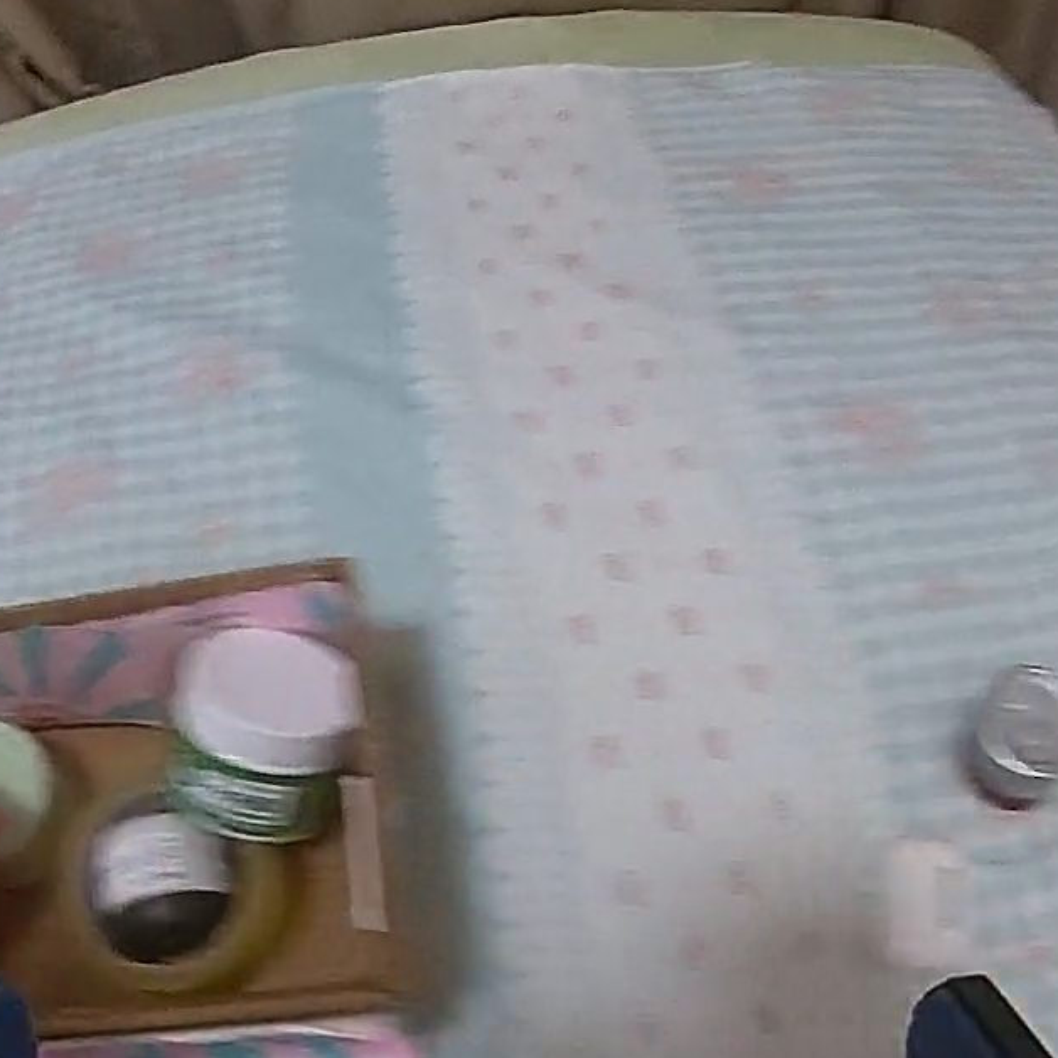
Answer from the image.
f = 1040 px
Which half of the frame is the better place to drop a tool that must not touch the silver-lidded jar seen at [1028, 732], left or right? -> left
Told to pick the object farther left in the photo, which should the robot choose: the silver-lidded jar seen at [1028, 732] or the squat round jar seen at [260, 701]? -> the squat round jar
